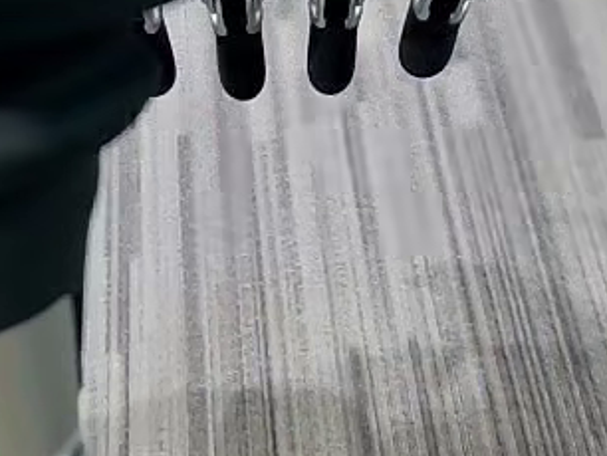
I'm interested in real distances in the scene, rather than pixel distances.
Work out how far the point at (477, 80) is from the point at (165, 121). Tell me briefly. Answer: They're about 15.0 in apart.
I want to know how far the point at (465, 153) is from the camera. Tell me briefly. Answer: 24.3 in or so.
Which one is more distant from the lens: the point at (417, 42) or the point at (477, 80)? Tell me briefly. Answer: The point at (477, 80) is farther.
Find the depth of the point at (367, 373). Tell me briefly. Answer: It's roughly 23.0 in from the lens.
